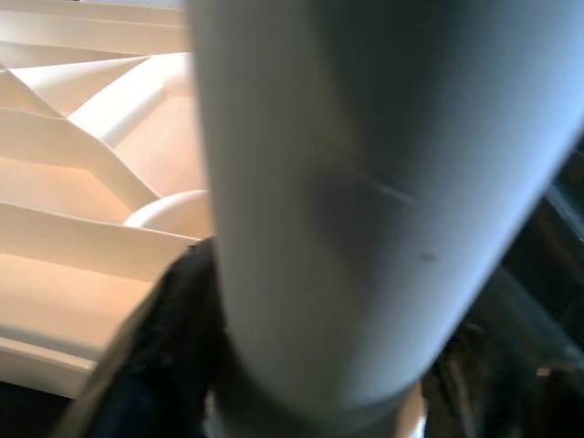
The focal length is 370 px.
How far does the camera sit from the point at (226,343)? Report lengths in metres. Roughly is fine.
0.06 metres
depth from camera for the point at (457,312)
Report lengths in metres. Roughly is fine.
0.06 metres
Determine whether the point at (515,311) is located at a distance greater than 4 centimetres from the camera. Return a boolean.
true
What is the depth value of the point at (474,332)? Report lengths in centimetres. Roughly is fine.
6 centimetres
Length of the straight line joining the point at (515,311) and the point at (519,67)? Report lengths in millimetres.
40 millimetres
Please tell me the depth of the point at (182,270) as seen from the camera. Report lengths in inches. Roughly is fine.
3 inches
